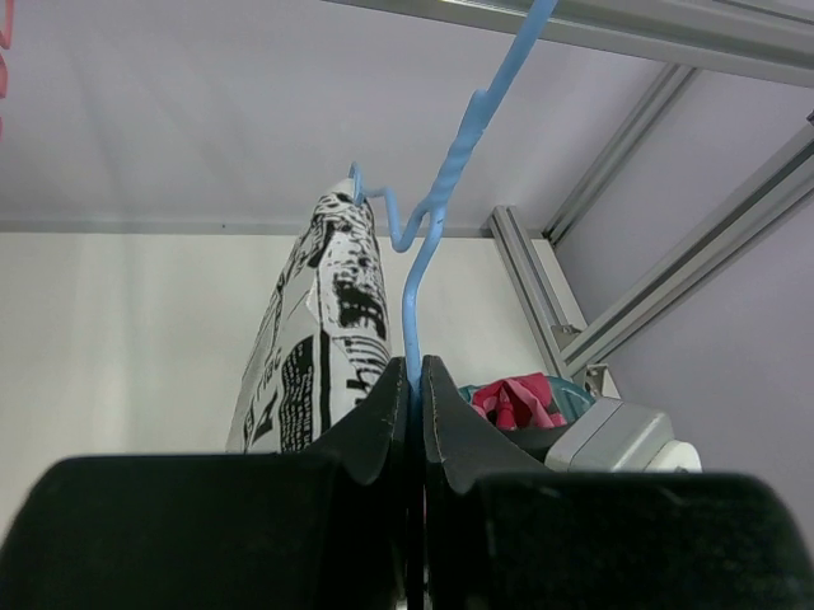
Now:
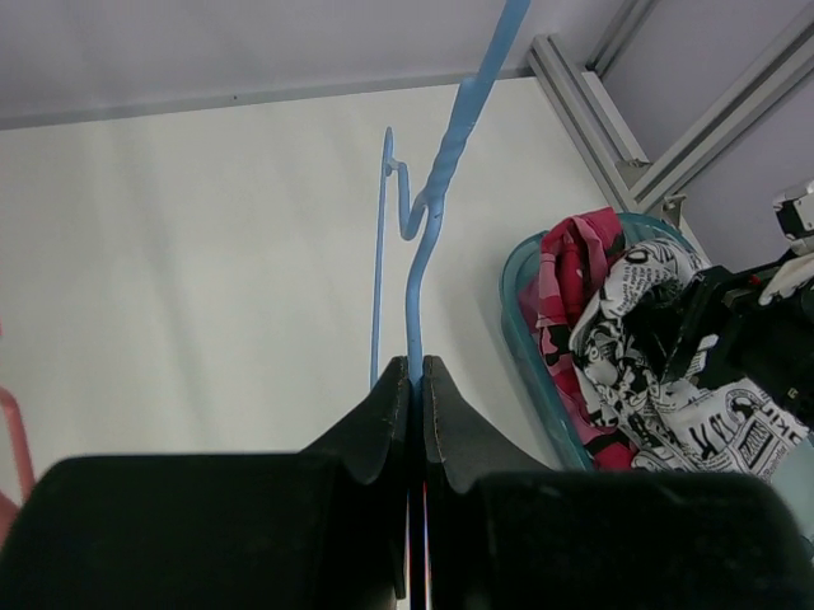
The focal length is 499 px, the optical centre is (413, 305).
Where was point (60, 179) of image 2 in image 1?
[47, 280]
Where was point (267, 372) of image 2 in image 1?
hidden
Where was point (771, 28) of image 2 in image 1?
[682, 235]
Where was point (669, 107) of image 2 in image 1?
[607, 281]
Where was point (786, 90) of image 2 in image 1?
[678, 296]
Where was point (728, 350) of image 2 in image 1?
hidden
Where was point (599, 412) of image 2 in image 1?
hidden
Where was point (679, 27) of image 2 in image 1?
[616, 218]
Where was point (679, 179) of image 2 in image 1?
[600, 352]
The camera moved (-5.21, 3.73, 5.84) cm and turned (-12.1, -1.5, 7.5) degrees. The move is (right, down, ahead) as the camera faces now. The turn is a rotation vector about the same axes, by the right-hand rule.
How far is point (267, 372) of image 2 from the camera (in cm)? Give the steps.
Match in image 1: hidden, so can't triangulate
Depth ≈ 48.6 cm
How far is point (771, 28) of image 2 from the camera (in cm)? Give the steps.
Match in image 1: (682, 235)
Lens distortion: small
With the camera's turn undone = (682, 235) rotated by (12.1, 1.5, -7.5) degrees = (697, 82)
Parallax in x = 697 - 771 = -74 px
Pixels from centre = 697 - 413 = 284 px
Depth = (focal length * move right - pixels from centre * move ahead) / parallax = (499 * (-5.21) - 284 * 5.84) / (-74) = (-2599.79 - 1658.56) / (-74) = -4258.35 / (-74) = 57.5 cm
